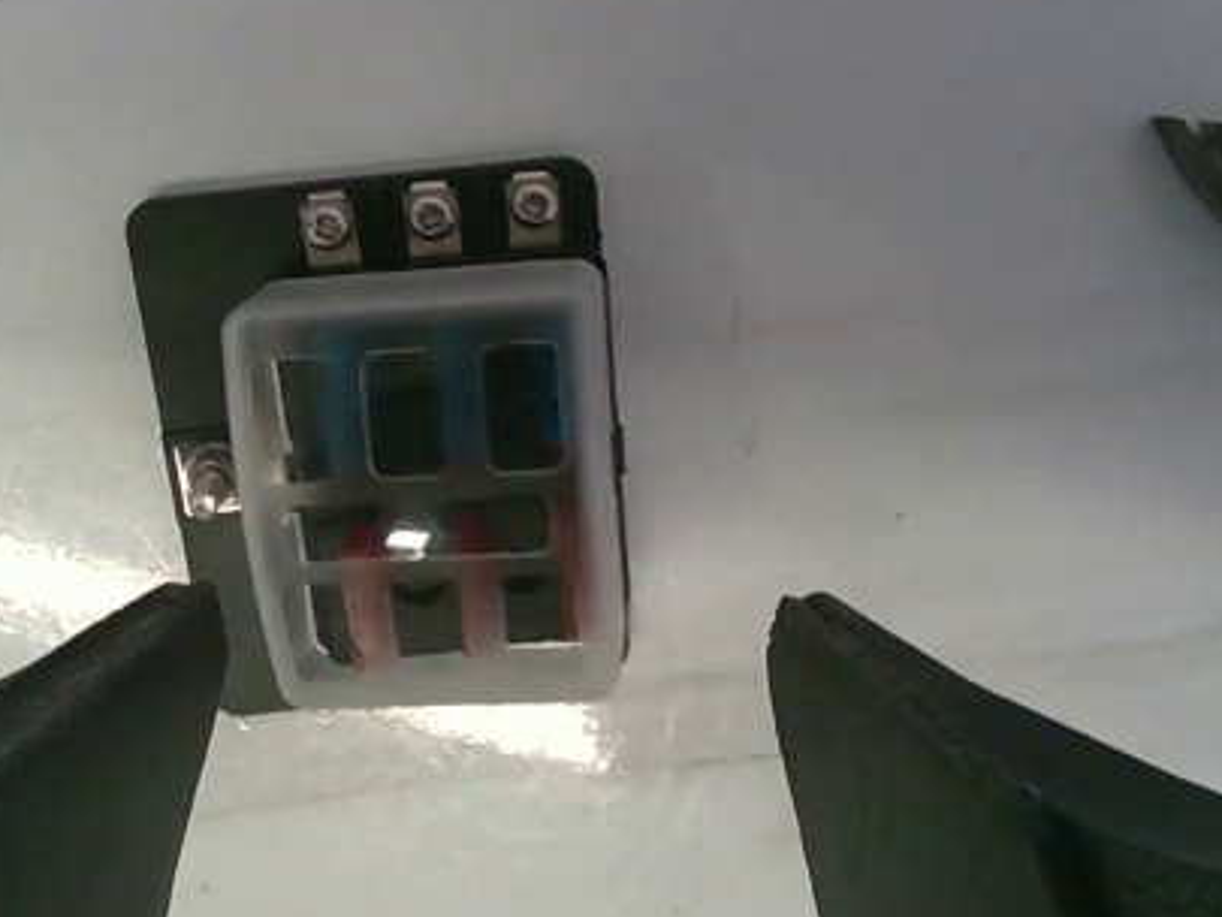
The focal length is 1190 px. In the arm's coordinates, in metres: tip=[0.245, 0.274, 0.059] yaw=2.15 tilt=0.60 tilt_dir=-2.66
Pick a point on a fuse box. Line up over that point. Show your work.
Fuse box: at (420, 466)
Spot straight below the gripper: (470, 553)
Gap right in the image ≈ -0.006 m
Gap up in the image ≈ 0.013 m
Image right, in the arm's axes = (cos(yaw), sin(yaw)) = (cos(2.15), sin(2.15)) = (-0.547, 0.837)
Image up, in the arm's axes = (-sin(yaw), cos(yaw)) = (-0.837, -0.547)
Move = gap right × image right + gap up × image up = -0.006 × (-0.547, 0.837) + 0.013 × (-0.837, -0.547) = (-0.008, -0.012) m
Goal = tip + move = (0.245, 0.274) + (-0.008, -0.012) = (0.237, 0.262) m
Distance to move = √((-0.008)² + (-0.012)²) = 0.014 m
Already lined up (within 0.02 m)? 0.014 < 0.02, so yes
